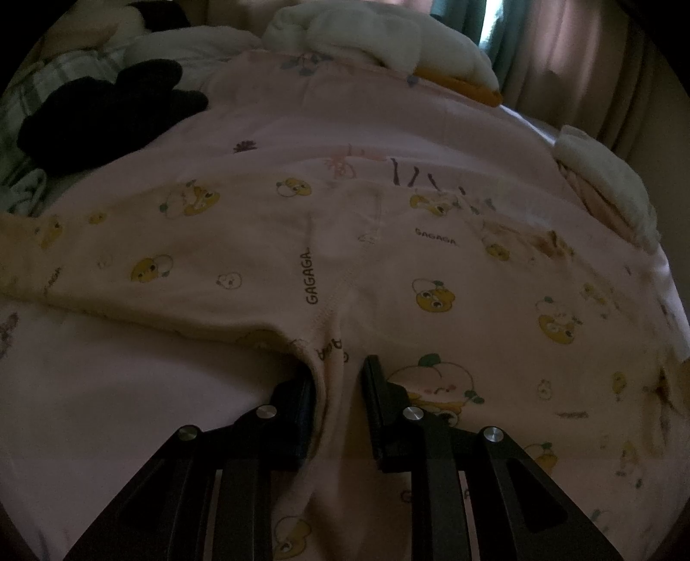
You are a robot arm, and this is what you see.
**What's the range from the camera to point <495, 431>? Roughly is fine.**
roughly 7 cm

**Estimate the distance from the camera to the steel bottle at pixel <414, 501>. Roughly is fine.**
not in the image

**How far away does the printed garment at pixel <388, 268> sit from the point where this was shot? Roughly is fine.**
roughly 14 cm

